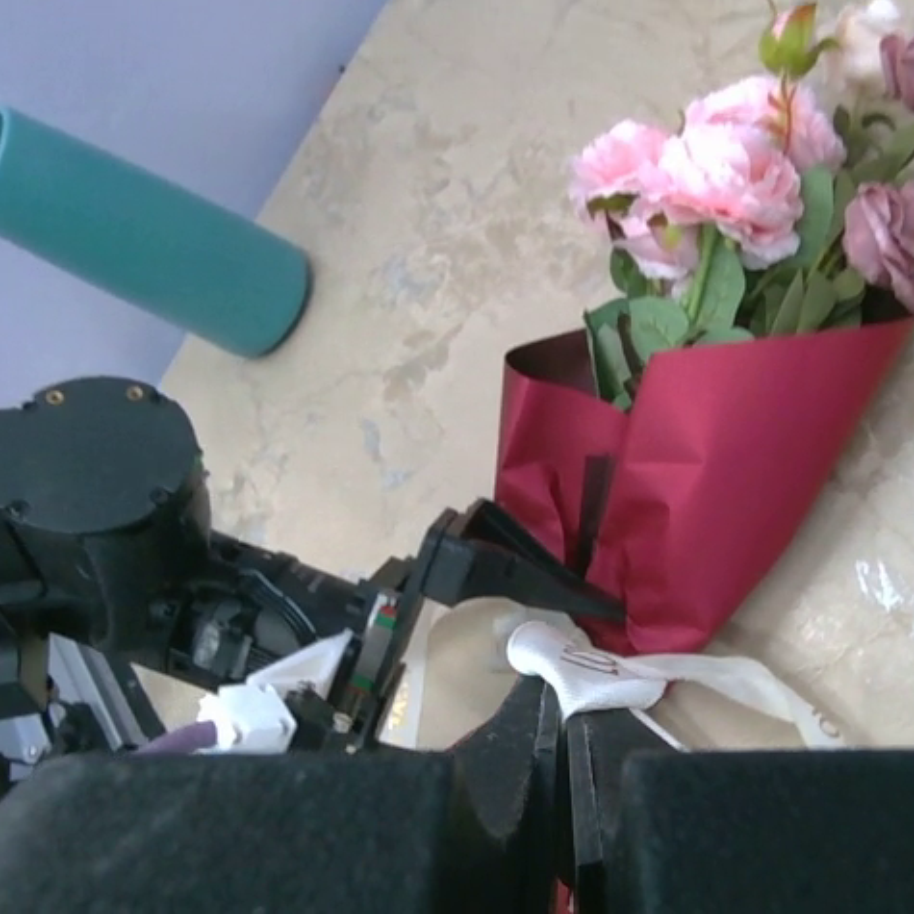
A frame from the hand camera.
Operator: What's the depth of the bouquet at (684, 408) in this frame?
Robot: The depth is 33.8 cm.
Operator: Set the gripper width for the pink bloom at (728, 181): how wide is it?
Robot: I'd put it at 4.5 cm.
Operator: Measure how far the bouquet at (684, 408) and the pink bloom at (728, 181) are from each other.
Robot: Close to 9.9 cm.
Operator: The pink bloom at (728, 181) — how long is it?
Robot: Maybe 6.4 cm.
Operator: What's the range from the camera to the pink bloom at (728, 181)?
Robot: That's 35.0 cm.
